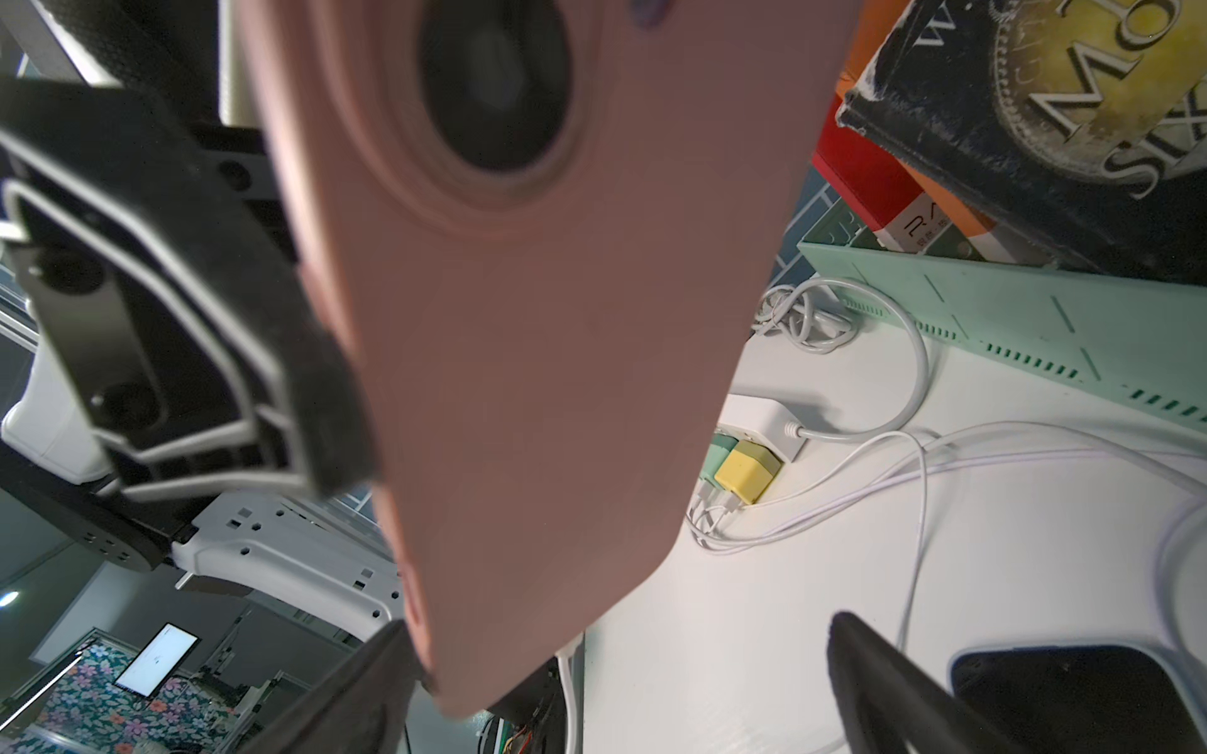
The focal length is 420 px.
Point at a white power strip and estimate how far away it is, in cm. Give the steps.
Location: (756, 420)
Edges: (754, 442), (774, 401)
Size in pixels = √((774 − 754)² + (442 − 401)²) = 46 px
Real size ≈ 3.8 cm
Distance from the camera = focal length × real size ÷ size in pixels = 420 × 3.8 ÷ 46 = 34.7 cm
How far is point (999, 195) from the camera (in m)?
0.18
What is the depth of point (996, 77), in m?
0.17
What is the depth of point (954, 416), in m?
0.28
